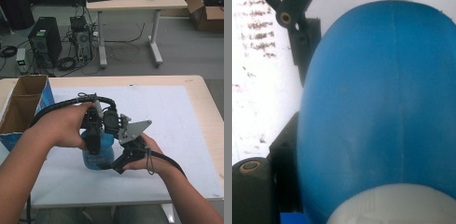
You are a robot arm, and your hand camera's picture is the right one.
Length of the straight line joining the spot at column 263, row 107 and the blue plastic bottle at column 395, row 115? around 10.2 inches
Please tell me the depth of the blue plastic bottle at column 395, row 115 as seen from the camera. around 2.6 inches
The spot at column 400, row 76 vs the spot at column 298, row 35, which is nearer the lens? the spot at column 400, row 76
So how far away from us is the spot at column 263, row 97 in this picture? around 11.4 inches
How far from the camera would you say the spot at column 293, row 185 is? around 3.3 inches
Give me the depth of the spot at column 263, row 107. around 11.6 inches
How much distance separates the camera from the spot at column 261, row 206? around 2.3 inches
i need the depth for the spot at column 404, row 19 around 2.9 inches
